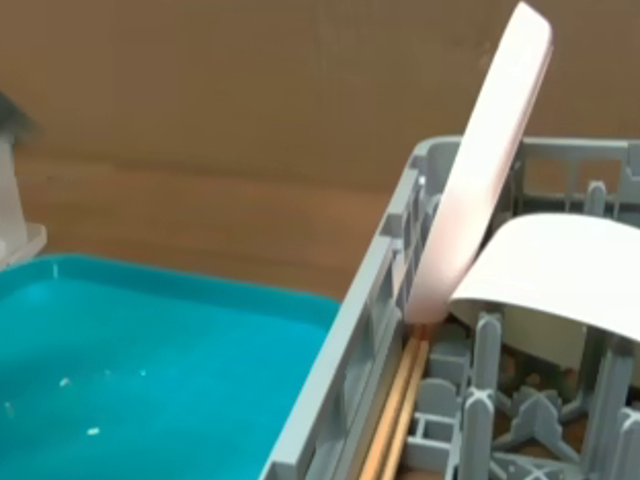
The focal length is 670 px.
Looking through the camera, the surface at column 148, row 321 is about 45.9 cm away.
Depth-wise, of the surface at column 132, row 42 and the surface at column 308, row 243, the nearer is the surface at column 308, row 243.
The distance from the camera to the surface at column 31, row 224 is 59.2 cm.
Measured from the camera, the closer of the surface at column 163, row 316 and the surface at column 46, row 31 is the surface at column 163, row 316.
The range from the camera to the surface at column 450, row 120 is 60.4 cm.
